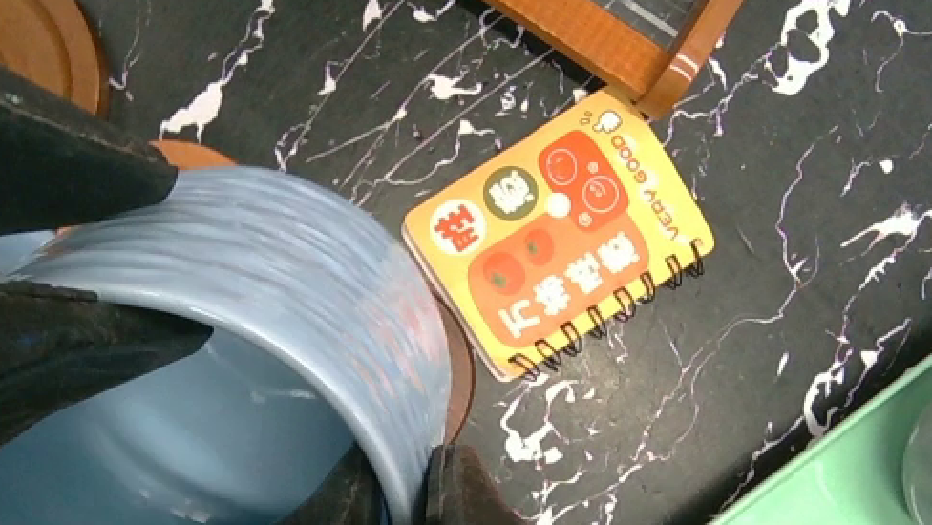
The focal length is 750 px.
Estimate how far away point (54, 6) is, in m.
0.283
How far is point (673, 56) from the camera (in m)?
0.273
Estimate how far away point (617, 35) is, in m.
0.283
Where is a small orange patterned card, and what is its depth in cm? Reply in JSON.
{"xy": [543, 245], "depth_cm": 30.1}
